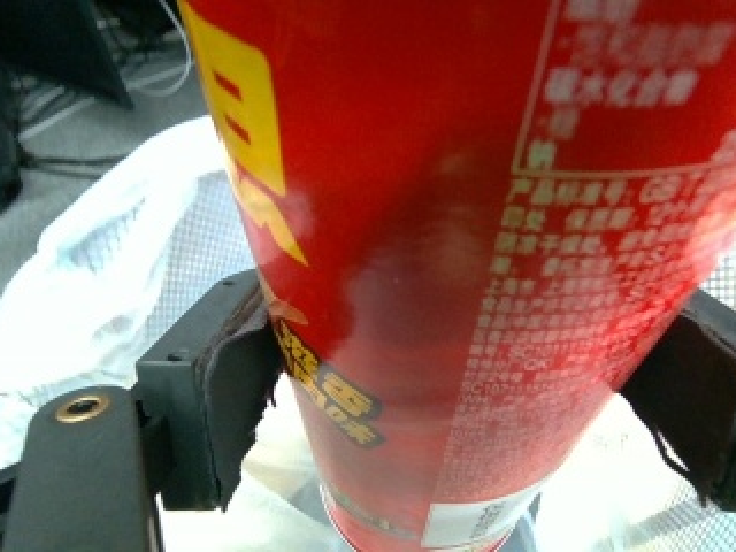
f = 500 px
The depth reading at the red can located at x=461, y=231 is 4.5 cm.
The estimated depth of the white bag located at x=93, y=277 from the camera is 15.4 cm.
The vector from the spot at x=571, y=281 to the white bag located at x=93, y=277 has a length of 14.7 cm.
